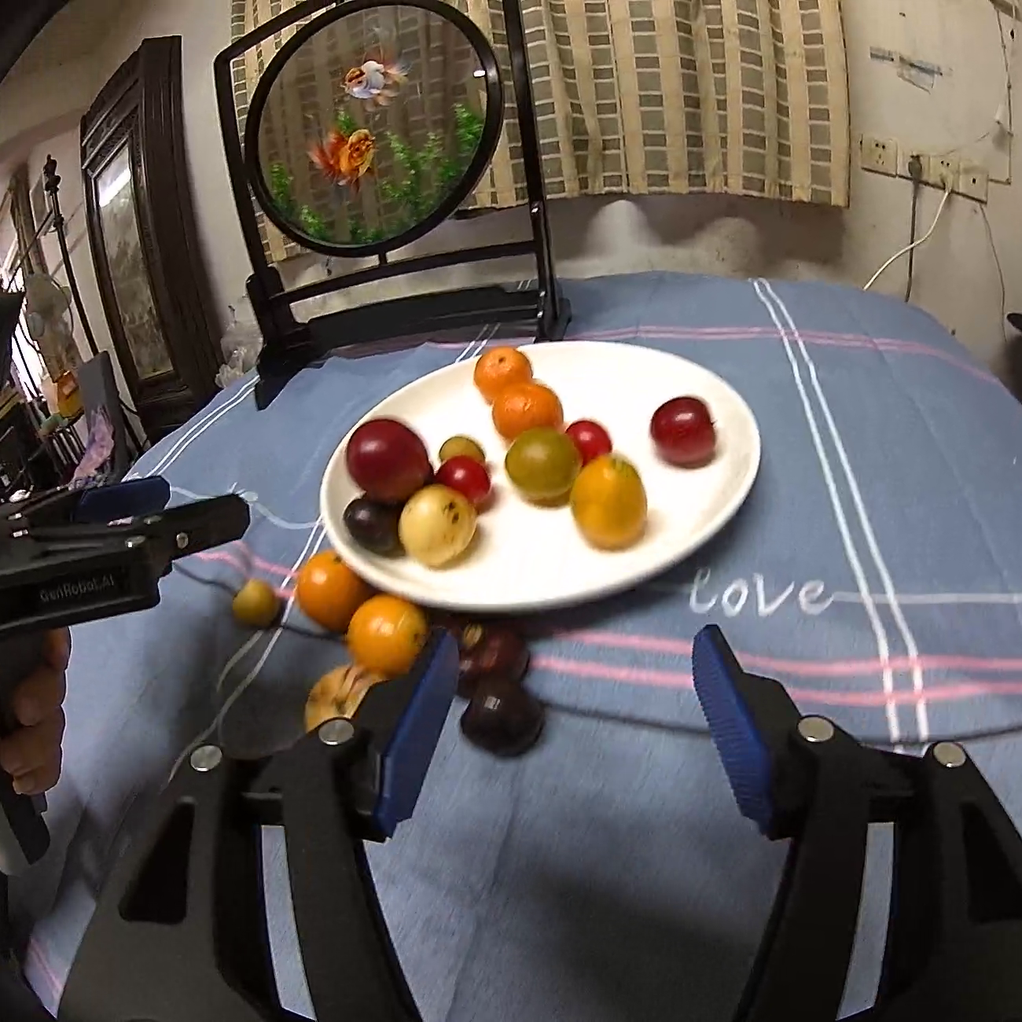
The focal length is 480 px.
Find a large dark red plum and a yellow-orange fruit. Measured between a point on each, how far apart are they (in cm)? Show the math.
Large dark red plum: pixel (387, 461), depth ~ 20.7 cm
Yellow-orange fruit: pixel (609, 500), depth ~ 21.7 cm
Offset across the image ~ 10.2 cm
Depth offset = 21.7 - 20.7 = 1.0 cm
Total distance = sqrt(offset across the image**2 + depth offset**2) = sqrt(10.2**2 + 1.0**2) = 10.2 cm
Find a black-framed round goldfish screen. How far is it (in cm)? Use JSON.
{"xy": [373, 130], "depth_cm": 32.5}
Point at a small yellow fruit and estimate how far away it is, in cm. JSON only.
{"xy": [255, 602], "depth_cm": 21.4}
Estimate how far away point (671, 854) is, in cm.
12.8
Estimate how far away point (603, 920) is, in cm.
11.3
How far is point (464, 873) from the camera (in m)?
0.130
